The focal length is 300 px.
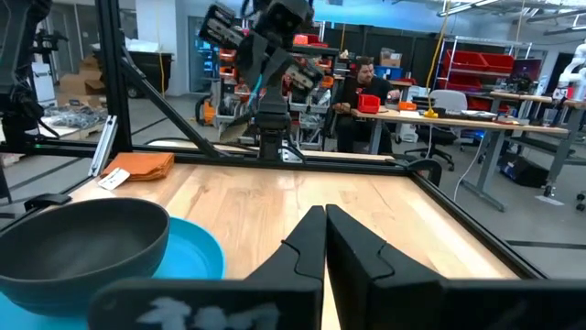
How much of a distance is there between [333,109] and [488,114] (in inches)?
57.43

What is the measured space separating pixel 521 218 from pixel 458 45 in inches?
104.19

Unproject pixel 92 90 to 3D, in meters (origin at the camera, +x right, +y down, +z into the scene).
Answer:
(-2.747, -1.044, 4.011)

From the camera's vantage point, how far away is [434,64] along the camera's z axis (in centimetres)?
382.6

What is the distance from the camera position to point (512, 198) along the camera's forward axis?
9.625ft

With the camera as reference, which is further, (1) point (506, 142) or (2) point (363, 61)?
(1) point (506, 142)

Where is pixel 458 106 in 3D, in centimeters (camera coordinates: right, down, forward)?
(157.4, -57.4, 281.9)

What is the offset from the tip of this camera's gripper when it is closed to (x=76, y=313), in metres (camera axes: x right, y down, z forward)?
(-0.197, 0.107, 0.142)

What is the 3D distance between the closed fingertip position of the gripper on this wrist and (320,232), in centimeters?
2.9

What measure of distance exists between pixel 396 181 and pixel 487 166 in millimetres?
2717

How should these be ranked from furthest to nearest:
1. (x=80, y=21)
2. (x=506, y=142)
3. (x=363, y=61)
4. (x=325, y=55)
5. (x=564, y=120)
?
(x=80, y=21)
(x=506, y=142)
(x=564, y=120)
(x=363, y=61)
(x=325, y=55)

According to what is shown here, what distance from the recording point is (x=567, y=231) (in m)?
2.382

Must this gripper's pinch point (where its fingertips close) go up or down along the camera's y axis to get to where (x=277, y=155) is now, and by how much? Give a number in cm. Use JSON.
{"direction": "up", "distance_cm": 4.7}

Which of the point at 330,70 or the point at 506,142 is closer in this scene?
the point at 330,70

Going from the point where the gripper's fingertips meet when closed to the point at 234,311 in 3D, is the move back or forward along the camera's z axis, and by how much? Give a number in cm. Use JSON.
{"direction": "back", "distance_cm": 7.4}

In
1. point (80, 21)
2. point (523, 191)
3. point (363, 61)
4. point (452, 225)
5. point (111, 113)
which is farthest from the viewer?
point (80, 21)

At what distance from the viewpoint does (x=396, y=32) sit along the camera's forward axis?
4.014 m

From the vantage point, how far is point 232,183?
0.632 meters

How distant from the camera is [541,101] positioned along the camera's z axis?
9.965 ft

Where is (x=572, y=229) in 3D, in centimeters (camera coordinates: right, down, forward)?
(228.6, 51.5, 240.7)

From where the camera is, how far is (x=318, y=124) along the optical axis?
2424 mm

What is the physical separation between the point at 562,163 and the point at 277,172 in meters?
3.505

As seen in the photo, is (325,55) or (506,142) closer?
(325,55)

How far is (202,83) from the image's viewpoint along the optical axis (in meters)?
5.038

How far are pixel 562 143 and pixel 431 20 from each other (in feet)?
8.170

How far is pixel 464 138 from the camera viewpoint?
13.404 ft

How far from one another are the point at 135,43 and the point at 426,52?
14.276ft
